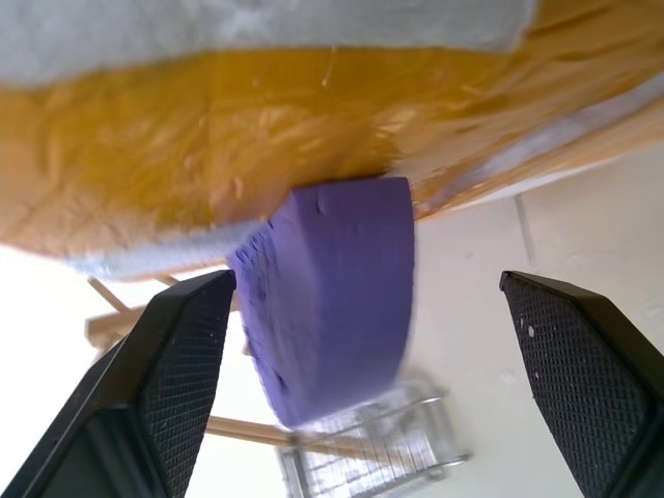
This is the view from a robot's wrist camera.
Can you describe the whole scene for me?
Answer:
A purple block-like object sits in the middle of the view, against something wrapped in shiny brown tape with greyish strips. Two black, textured gripper fingers come in from the left and right edges. Behind them are a pale tiled surface, some light wooden sticks or bars and a metal wire basket, all rather blurry.
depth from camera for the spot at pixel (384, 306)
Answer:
9 cm
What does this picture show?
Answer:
It shows a close-up from between two dark gripper fingers of a purple block-like object next to a large tape-covered surface, with a wire basket below.
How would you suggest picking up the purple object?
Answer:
Grip it gently by its opposite sides with the two fingers, taking care not to catch the taped surface beside it.
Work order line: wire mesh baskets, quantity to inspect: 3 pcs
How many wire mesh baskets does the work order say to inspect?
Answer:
The work order says to inspect 3 pcs.
